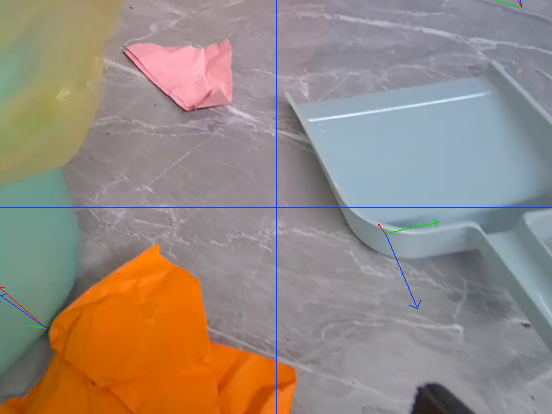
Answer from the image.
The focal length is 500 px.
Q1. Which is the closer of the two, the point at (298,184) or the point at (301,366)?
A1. the point at (301,366)

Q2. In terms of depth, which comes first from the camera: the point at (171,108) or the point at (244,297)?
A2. the point at (244,297)

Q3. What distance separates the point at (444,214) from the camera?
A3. approximately 275 mm

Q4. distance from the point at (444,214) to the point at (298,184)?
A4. approximately 73 mm

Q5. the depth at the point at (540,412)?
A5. approximately 228 mm

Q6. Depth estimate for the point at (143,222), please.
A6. approximately 260 mm

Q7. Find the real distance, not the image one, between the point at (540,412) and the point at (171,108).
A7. approximately 224 mm

